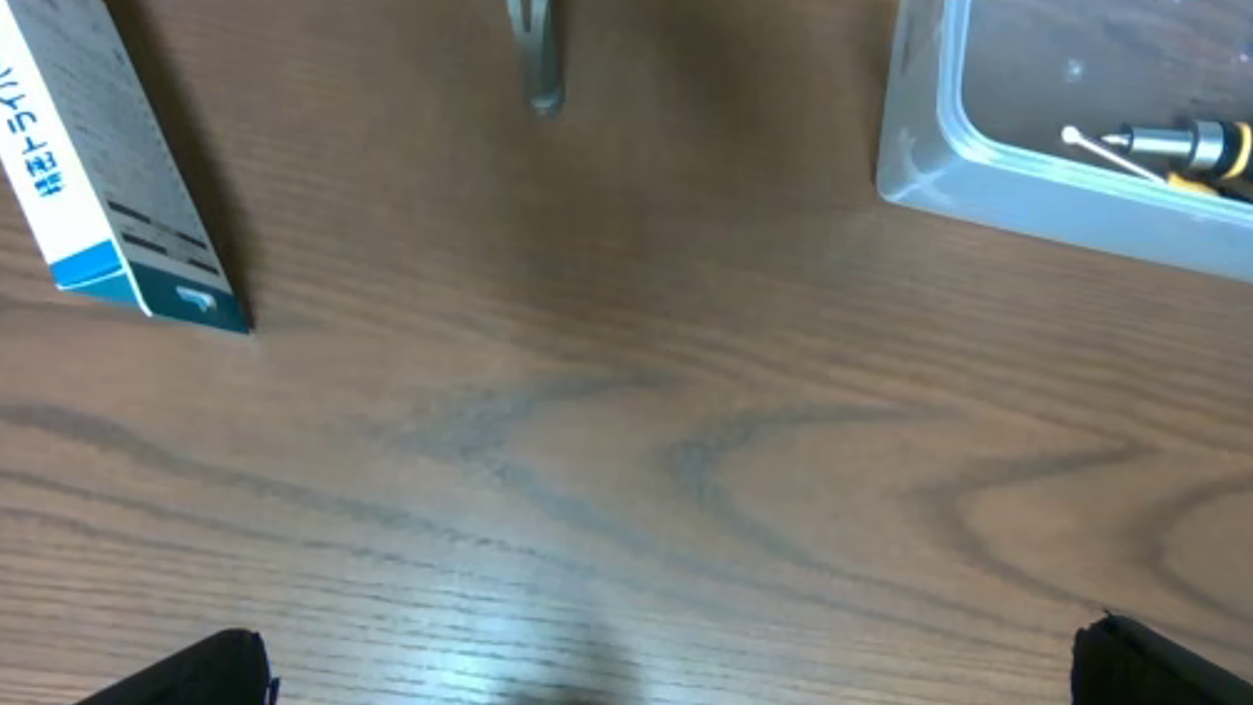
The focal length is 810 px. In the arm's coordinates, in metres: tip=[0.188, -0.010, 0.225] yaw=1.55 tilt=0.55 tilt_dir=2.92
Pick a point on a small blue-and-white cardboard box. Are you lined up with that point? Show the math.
Small blue-and-white cardboard box: at (88, 160)
Spot straight below the gripper: (600, 505)
Gap right in the picture: about -0.165 m
Gap up in the picture: about 0.112 m
Picture right, in the arm's axes = (cos(yaw), sin(yaw)) = (cos(1.55), sin(1.55)) = (0.021, 1.000)
Picture up, in the arm's axes = (-sin(yaw), cos(yaw)) = (-1.000, 0.021)
Move = gap right * picture right + gap up * picture up = -0.165 * (0.021, 1.000) + 0.112 * (-1.000, 0.021) = (-0.115, -0.163) m
Goal = tip + move = (0.188, -0.010) + (-0.115, -0.163) = (0.073, -0.173) m
Distance to move = sqrt((-0.115)^2 + (-0.163)^2) = 0.199 m
Lined up (within 0.02 m)? 0.199 >= 0.02, so no
